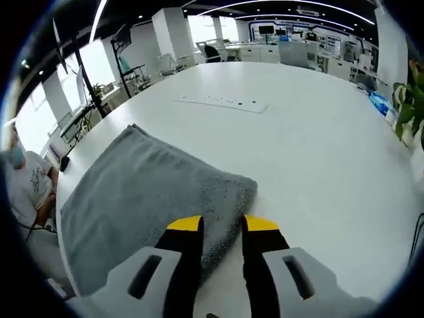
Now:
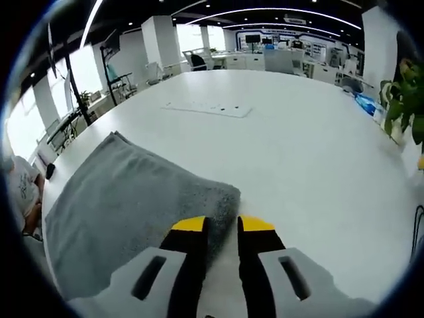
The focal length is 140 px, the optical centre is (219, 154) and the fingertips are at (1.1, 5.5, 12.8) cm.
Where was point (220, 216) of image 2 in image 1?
[238, 207]
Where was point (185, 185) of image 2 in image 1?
[206, 178]
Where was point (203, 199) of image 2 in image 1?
[223, 191]
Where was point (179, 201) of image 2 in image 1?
[201, 194]
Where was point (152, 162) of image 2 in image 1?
[172, 156]
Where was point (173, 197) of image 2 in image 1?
[195, 190]
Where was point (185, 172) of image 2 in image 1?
[205, 165]
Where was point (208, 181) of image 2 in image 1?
[228, 174]
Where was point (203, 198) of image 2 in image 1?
[223, 190]
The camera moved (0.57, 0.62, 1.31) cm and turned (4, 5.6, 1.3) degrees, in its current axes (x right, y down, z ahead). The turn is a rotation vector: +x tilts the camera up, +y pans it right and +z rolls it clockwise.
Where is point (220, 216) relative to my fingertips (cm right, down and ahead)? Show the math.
Same point in image 1: (238, 207)
Lens distortion: small
Corrected for the turn = (238, 207) rotated by (-4, -5.6, -1.3) degrees = (226, 218)
Shift in x = 226 - 220 = 6 px, too small to triangulate
Depth ~ 11.7 cm
Right of the camera ~ 0.1 cm
Down from the camera ~ 5.6 cm
Offset = (right, down, depth) - fingertips = (0.1, 5.6, 11.7) - (1.1, 5.5, 12.8) = (-1.0, 0.1, -1.1) cm
Between the fingers? yes
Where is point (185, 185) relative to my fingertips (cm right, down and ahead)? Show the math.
Same point in image 1: (206, 178)
Lens distortion: small
Corrected for the turn = (206, 178) rotated by (-4, -5.6, -1.3) degrees = (192, 189)
Shift in x = 192 - 185 = 7 px, too small to triangulate
Depth ~ 15.4 cm
Right of the camera = (x - centre x) * depth / focal length = (185 - 219) * 15.4 / 140 = -3.7 cm
Down from the camera = (y - centre y) * depth / focal length = (185 - 154) * 15.4 / 140 = 3.4 cm
Offset = (right, down, depth) - fingertips = (-3.7, 3.4, 15.4) - (1.1, 5.5, 12.8) = (-4.8, -2.1, 2.6) cm
Between the fingers? no
